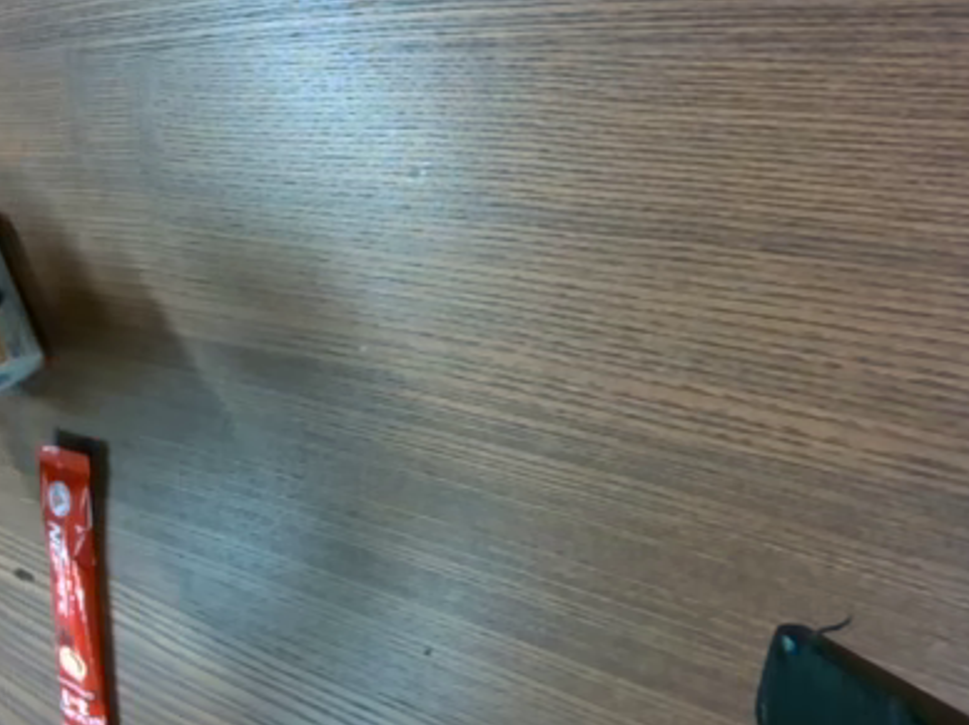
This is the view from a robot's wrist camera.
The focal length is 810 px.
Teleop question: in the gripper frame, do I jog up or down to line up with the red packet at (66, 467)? down
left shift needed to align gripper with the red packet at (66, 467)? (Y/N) Y
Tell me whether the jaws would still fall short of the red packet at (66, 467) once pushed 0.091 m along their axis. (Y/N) Y
